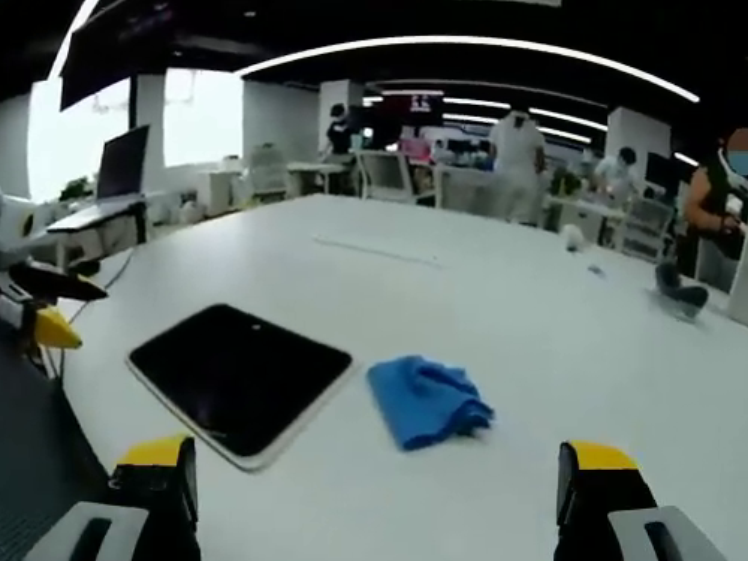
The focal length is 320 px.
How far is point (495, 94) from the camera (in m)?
4.434
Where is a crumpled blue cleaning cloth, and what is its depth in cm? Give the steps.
Position in the image: (427, 400)
Opposite edges: (379, 411), (475, 385)
Size in pixels = √((475 - 379)² + (411 - 385)²) = 99 px
True size ≈ 8.4 cm
Depth = focal length × true size / size in pixels = 320 × 8.4 / 99 = 27.2 cm
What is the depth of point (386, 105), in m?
2.692
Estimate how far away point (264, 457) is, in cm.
20.5
